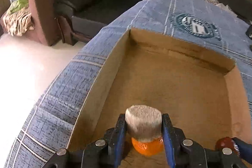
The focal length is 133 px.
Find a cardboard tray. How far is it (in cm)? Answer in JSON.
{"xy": [178, 50], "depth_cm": 21.1}
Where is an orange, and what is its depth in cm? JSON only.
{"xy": [148, 147], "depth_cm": 11.1}
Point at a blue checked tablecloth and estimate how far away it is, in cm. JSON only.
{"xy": [187, 9], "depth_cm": 37.3}
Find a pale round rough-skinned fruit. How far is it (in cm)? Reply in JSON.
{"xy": [143, 122], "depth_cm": 9.9}
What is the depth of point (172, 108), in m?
0.167
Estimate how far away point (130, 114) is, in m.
0.105
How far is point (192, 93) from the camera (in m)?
0.185
